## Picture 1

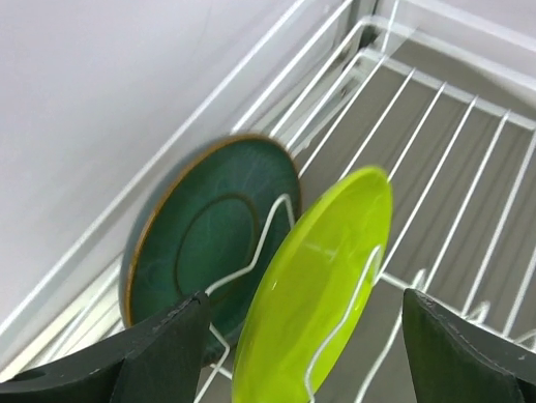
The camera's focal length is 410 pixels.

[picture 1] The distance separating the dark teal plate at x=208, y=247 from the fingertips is 8.9 cm.
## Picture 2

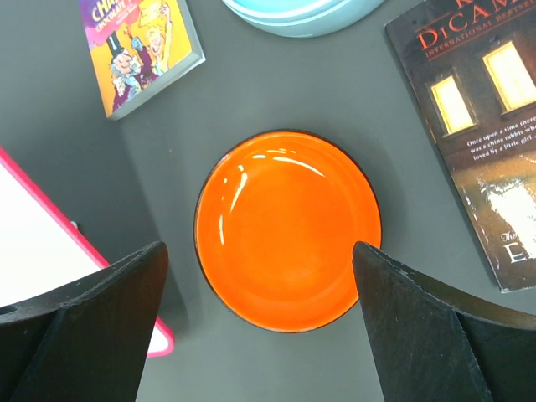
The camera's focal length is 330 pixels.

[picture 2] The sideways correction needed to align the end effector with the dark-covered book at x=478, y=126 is 13.7 cm to the right.
